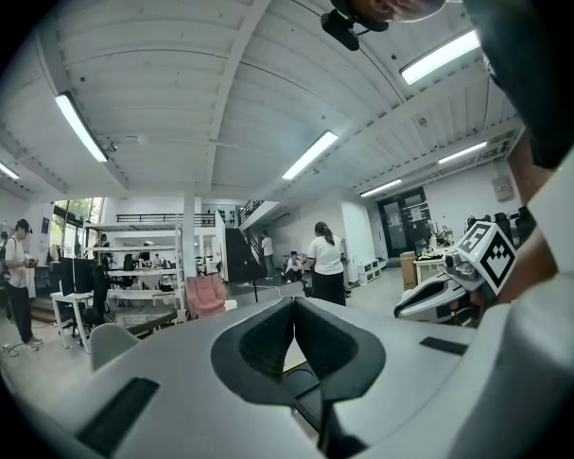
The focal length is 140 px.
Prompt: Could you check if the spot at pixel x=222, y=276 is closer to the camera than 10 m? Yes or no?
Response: yes

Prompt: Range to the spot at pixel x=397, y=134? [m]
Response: Depth: 1.830 m.

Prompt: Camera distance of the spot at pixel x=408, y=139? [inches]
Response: It's 74.7 in away.

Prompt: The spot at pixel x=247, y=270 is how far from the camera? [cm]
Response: Looks like 313.7 cm.

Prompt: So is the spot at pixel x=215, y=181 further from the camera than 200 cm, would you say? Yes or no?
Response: yes

